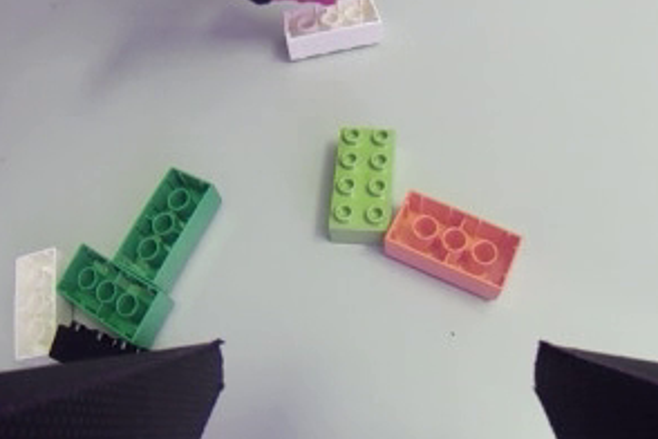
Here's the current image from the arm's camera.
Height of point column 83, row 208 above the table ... 0.0 inches.
